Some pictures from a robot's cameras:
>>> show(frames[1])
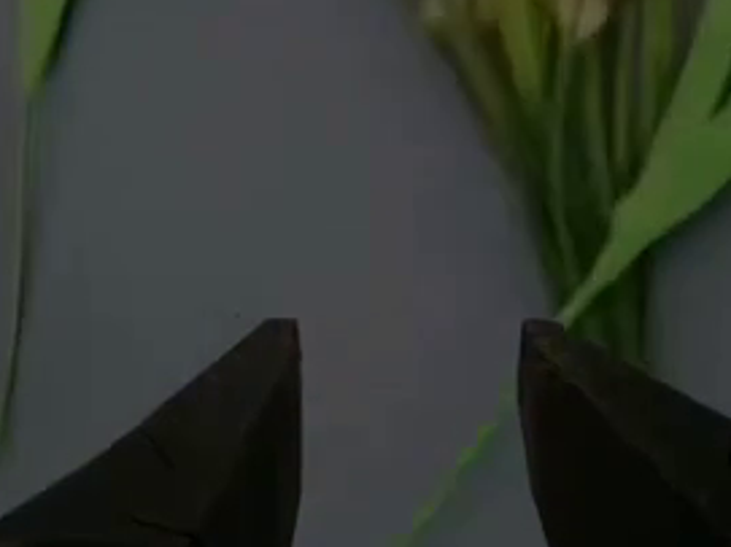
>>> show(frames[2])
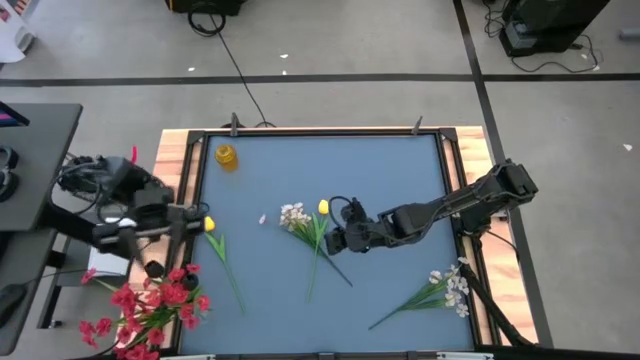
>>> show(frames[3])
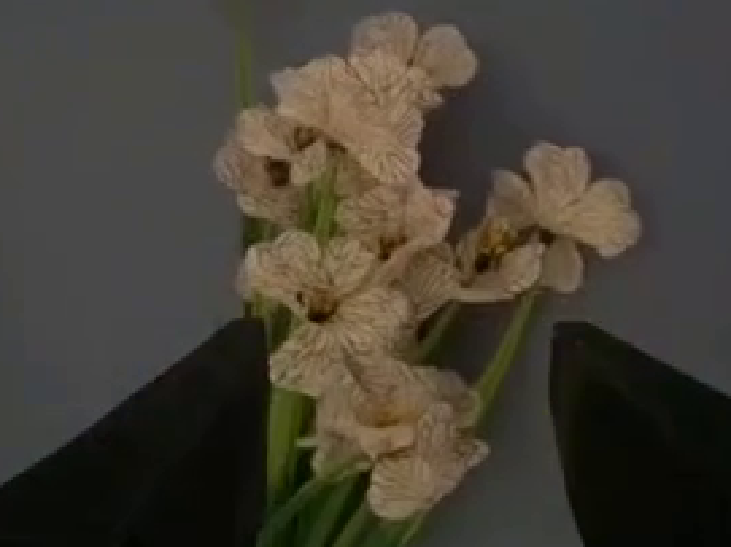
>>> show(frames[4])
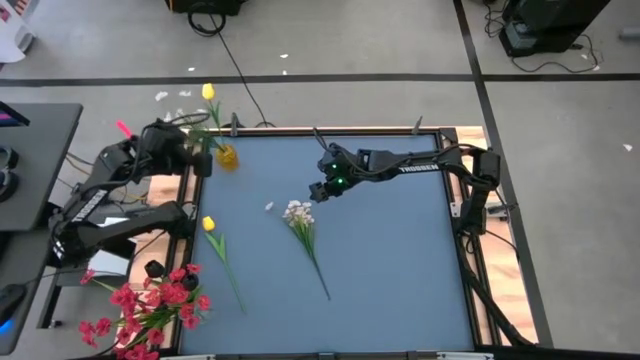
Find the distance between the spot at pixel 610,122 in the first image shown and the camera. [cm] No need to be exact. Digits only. 24
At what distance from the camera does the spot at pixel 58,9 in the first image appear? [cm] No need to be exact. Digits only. 40
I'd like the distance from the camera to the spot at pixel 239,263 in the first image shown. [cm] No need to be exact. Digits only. 33
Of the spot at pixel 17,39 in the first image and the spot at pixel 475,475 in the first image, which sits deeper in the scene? spot at pixel 17,39 in the first image
